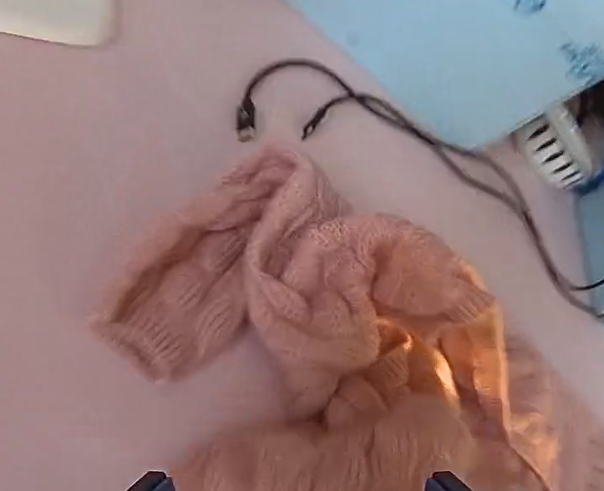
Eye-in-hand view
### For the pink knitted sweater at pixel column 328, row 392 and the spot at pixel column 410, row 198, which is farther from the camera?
The spot at pixel column 410, row 198.

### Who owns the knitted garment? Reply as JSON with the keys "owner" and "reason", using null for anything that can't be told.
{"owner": null, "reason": "The photo doesn't show who the garment belongs to."}

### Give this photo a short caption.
Knitted garment beside a cable

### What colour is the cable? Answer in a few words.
Black or dark grey

